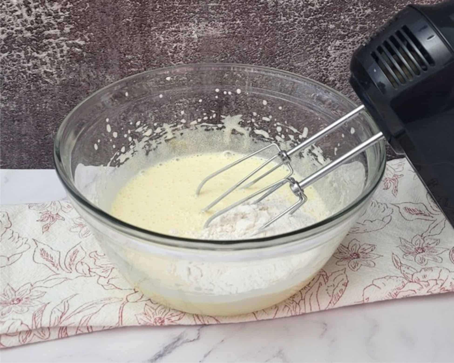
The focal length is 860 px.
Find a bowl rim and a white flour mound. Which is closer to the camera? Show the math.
Bowl rim: pixel (198, 242), depth ~ 53.8 cm
White flour mound: pixel (256, 219), depth ~ 63.6 cm
Depths: 53.8 < 63.6
Answer: bowl rim
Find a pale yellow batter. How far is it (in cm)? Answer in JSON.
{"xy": [180, 199], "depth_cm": 68.8}
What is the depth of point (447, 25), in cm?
53.0
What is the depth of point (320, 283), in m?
0.645
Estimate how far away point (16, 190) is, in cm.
77.8
